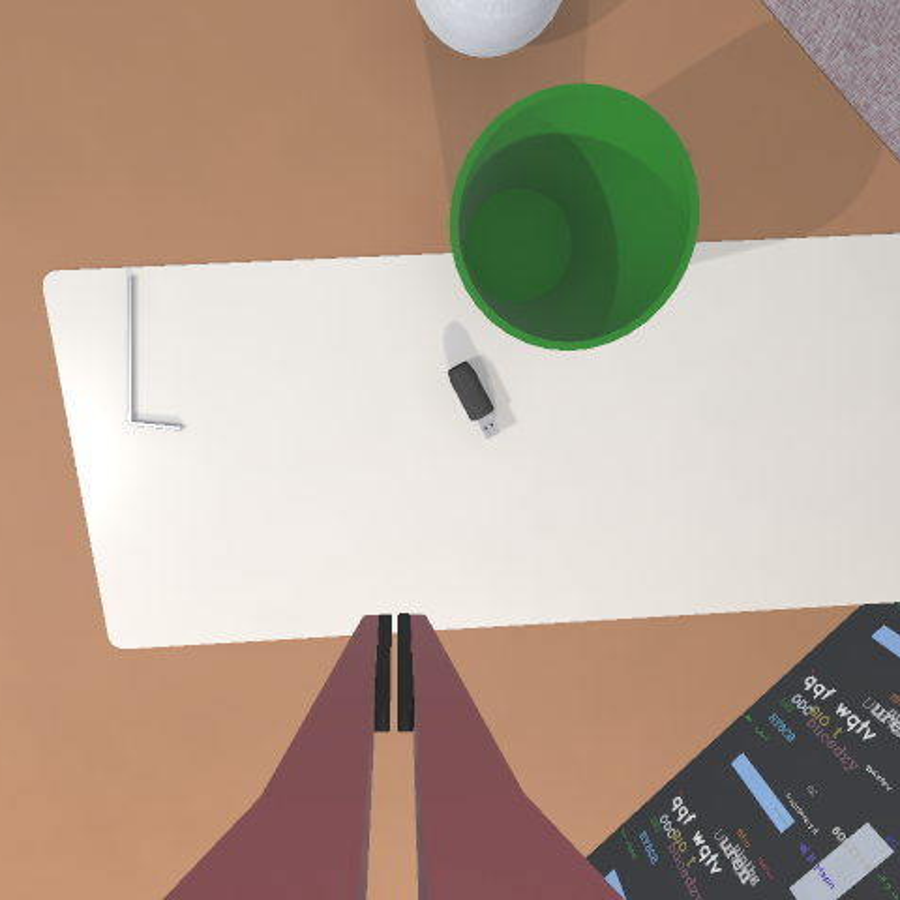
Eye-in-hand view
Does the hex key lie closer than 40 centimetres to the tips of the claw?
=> yes
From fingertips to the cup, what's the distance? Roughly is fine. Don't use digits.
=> twenty-five centimetres
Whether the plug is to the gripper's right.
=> yes
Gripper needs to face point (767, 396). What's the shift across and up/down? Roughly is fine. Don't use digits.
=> right twenty centimetres, up zero centimetres
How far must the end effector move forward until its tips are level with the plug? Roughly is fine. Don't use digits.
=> twenty-two centimetres
